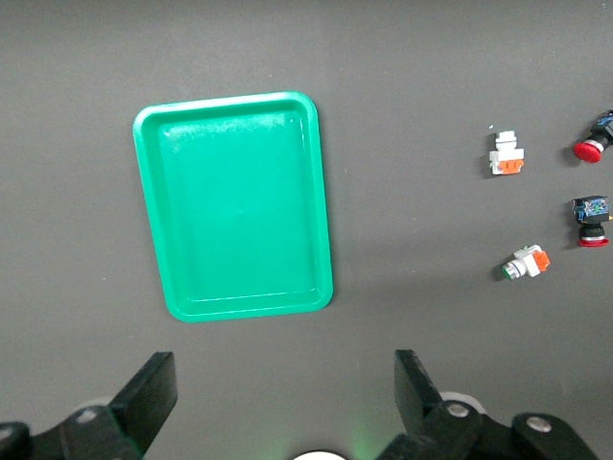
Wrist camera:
> Compute the norm of the vector from the surface at column 515, row 300 to the surface at column 11, row 265. Use m. Round it.
0.83 m
> Compute the norm of the vector from the surface at column 375, row 240 to the surface at column 513, row 401. Use m. Round it.
0.39 m
> Compute the norm of the vector from the surface at column 602, row 368 to the surface at column 444, row 150. Use m. Round it.
0.48 m
> What is the distance between the camera and the surface at column 21, row 266 (m)? Round it.
0.61 m
> Estimate the distance between the camera and the surface at column 515, row 300. Use m. Round it.
0.62 m
> depth from camera for the surface at column 513, row 401
Use m. Round it.
0.66 m
